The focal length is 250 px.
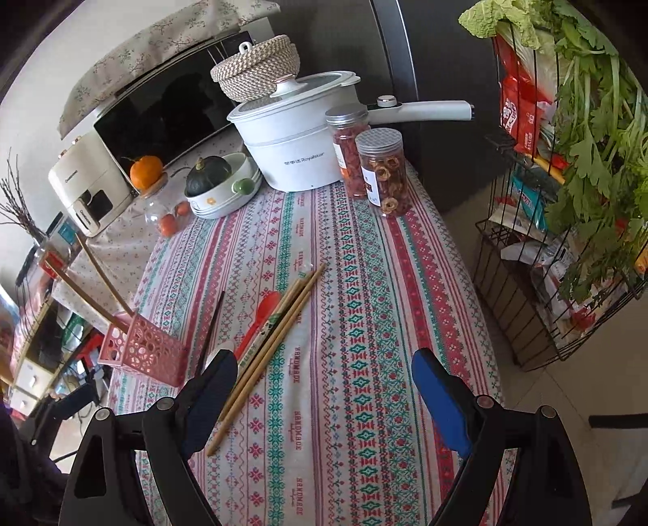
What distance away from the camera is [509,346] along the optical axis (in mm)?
440

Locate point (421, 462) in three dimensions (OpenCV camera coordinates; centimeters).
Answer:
(8.2, 15.2, 16.3)

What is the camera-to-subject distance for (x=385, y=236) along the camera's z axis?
0.322 metres

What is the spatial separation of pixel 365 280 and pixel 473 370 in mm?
159

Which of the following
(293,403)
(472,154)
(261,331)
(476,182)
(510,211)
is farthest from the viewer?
(476,182)

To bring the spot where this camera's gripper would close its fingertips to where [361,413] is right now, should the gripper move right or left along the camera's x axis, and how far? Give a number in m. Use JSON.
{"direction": "right", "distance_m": 0.032}

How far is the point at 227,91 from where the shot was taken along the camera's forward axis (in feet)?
1.108

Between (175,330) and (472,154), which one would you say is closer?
(175,330)

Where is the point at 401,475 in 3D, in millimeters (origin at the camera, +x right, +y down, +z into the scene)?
(65, 164, 161)

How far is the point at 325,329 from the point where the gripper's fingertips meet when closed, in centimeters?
14.0

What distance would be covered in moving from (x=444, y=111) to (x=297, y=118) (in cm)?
25.5

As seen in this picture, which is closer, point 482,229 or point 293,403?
point 293,403

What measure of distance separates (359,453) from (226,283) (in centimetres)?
29.2

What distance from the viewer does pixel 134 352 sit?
0.220 meters

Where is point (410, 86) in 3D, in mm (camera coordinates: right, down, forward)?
(171, -402, 364)

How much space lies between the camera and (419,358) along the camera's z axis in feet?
0.351

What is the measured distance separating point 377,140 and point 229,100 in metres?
0.478

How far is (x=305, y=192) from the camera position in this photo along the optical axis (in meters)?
0.425

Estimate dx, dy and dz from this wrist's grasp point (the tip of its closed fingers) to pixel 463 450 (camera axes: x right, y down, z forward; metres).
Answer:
(0.042, 0.016, -0.072)

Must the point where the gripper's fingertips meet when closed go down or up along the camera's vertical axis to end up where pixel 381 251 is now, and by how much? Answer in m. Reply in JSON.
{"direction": "up", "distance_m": 0.079}

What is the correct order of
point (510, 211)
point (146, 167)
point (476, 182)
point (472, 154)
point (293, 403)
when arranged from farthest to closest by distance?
point (476, 182)
point (472, 154)
point (146, 167)
point (510, 211)
point (293, 403)

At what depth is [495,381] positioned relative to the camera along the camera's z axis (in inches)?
7.23

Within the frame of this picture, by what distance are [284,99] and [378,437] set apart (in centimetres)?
41.9

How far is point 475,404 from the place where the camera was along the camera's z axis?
6.8 cm

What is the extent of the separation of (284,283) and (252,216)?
0.179m

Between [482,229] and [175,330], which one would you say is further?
[482,229]

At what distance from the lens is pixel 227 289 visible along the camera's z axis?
1.141 feet
